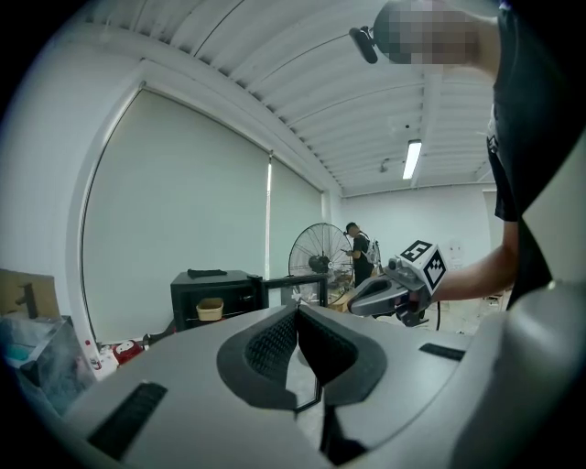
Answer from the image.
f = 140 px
Operator: Where in the image can you see a person? (Use 'can't see it' if it's out of view.)
Robot: [358, 253]
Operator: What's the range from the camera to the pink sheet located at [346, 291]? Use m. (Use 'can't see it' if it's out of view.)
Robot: can't see it
